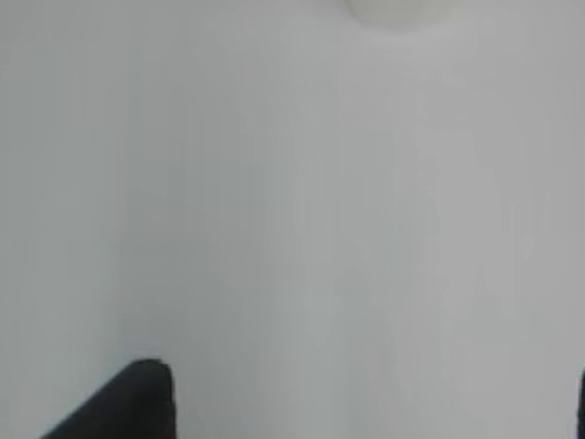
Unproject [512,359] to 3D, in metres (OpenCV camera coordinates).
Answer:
(0.093, 0.059, 0.342)

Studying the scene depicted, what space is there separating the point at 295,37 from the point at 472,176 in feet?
0.392

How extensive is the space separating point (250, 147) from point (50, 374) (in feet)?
0.444

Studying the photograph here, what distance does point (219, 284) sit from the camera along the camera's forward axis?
37.2 cm

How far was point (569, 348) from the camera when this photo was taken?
0.341 metres

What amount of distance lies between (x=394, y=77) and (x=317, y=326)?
5.28 inches

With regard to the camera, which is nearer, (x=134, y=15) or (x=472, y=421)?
(x=472, y=421)

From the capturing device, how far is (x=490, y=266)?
0.360 m

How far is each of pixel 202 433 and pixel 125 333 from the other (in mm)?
57

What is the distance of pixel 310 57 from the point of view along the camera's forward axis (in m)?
0.419

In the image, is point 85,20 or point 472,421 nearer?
point 472,421

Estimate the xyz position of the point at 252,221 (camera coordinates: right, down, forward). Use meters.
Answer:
(-0.018, 0.001, 0.383)

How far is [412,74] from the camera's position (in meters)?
0.408

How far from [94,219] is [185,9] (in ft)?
0.413

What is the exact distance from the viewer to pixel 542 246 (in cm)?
36.2

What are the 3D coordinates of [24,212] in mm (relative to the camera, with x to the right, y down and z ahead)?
(-125, -3, 398)

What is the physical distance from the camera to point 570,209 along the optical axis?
36.7 cm

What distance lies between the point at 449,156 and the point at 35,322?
7.95 inches

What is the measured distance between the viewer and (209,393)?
352 millimetres

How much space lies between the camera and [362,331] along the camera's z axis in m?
0.355
